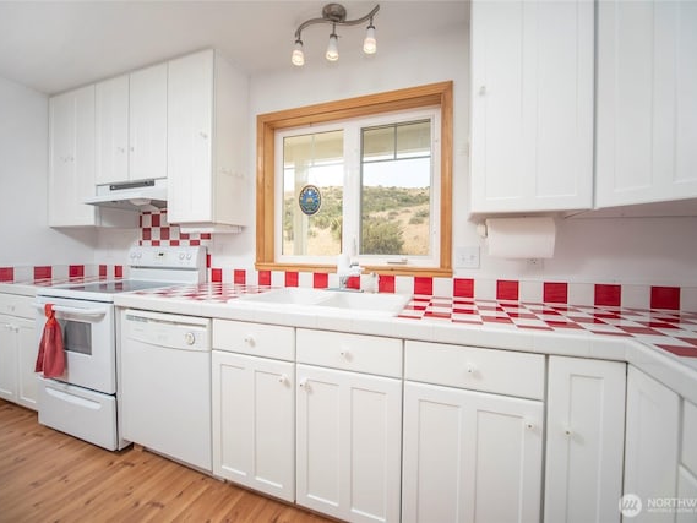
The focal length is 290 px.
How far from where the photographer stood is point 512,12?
3.74ft

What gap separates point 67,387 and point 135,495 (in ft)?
2.73

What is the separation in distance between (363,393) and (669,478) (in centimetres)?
82

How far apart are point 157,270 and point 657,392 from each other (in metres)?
2.66

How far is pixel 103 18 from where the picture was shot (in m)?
1.48

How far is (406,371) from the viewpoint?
1038 mm

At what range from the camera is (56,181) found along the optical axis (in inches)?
87.5

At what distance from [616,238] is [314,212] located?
1642 millimetres

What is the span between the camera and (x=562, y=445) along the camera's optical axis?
91cm

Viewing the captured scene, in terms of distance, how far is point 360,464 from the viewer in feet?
3.63

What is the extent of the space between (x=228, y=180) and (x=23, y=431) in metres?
2.03

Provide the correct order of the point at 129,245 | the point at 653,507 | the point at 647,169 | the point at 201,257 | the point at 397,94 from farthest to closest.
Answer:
the point at 129,245 > the point at 201,257 > the point at 397,94 > the point at 647,169 > the point at 653,507

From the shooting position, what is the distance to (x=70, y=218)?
7.15ft

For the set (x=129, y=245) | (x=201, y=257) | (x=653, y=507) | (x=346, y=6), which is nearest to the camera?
(x=653, y=507)

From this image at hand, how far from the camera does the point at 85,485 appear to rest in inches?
52.5

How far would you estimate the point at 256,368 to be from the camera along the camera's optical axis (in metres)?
1.24

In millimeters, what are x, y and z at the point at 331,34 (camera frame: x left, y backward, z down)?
(94, -1485, -1180)

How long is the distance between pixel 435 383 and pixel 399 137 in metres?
1.47

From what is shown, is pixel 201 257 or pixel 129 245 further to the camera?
pixel 129 245

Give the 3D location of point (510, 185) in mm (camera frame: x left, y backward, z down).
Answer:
(-649, -1176, -306)

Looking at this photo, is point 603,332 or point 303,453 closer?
point 603,332

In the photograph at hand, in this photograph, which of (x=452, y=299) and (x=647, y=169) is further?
(x=452, y=299)

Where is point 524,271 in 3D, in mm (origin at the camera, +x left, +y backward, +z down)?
(-905, -1504, 51)
